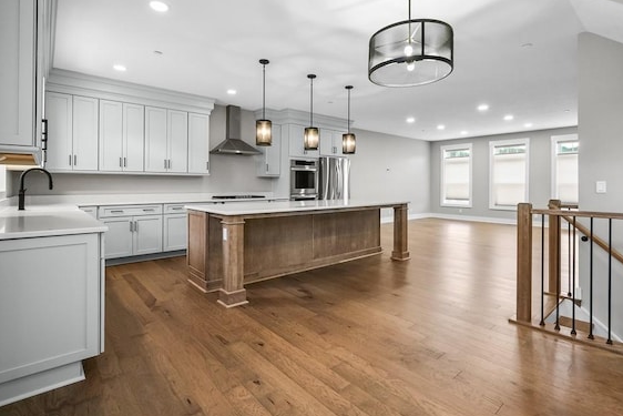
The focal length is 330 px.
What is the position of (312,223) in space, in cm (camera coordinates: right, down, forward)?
(1, 20, 426)

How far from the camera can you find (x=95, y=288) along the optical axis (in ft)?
6.37

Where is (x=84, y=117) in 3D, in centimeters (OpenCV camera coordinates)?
(-315, -127, 460)

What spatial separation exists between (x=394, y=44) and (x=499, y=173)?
29.5 ft

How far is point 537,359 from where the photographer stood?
2.16 metres

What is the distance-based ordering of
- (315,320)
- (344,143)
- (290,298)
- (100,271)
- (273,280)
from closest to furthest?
(100,271), (315,320), (290,298), (273,280), (344,143)

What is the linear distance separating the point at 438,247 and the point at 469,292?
8.21ft

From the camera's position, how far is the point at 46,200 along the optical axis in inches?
184

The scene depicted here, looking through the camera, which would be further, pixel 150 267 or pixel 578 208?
pixel 150 267

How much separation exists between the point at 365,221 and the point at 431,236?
284cm

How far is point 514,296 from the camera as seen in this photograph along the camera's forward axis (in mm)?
3344

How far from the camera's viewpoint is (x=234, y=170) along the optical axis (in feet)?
21.6

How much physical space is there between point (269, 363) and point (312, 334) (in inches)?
19.2

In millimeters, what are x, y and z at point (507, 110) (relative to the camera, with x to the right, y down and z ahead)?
(3924, -1961, 6551)

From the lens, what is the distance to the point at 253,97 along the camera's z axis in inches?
223

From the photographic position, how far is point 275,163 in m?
6.73

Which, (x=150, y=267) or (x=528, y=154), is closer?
(x=150, y=267)

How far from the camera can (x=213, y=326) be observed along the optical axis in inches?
105

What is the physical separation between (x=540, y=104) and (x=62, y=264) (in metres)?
7.42

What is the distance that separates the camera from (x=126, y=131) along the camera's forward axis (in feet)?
16.2

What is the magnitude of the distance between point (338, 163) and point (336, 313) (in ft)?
15.8

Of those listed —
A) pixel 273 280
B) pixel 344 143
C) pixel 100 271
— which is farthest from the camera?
pixel 344 143

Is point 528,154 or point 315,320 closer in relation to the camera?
point 315,320
